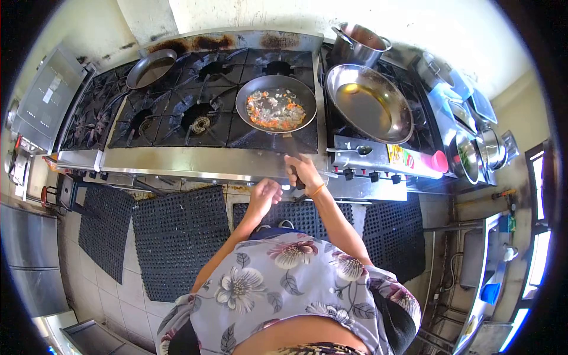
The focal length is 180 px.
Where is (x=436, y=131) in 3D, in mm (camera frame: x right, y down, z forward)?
(907, -294, 712)

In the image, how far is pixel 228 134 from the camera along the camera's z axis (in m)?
0.60

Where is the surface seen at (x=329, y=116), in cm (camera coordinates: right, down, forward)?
(20.4, -26.0, 66.1)

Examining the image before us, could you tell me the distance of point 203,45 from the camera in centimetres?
66.8

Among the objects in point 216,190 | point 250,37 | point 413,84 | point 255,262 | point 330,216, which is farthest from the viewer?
point 216,190

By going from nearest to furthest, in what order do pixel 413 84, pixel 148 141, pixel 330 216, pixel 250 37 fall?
pixel 330 216
pixel 148 141
pixel 250 37
pixel 413 84

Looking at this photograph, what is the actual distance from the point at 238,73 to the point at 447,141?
116.4 centimetres

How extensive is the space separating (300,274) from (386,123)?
0.68 metres

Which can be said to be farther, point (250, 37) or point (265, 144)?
point (250, 37)

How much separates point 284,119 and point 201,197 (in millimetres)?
1043

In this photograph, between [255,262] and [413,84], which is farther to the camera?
[413,84]

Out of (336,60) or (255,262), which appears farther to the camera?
(336,60)

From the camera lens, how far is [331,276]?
0.20 meters

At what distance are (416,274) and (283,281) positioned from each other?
85.27 inches

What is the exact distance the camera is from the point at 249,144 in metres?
0.60

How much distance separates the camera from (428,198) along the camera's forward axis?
1.40 m

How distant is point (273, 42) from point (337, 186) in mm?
809

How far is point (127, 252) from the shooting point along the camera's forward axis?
1196mm

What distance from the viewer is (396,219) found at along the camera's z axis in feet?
4.65

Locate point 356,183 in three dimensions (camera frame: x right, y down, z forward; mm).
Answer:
(425, 1, 925)

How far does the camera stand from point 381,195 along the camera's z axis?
0.92 m

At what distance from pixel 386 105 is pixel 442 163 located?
385 millimetres

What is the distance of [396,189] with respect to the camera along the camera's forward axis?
3.044 ft
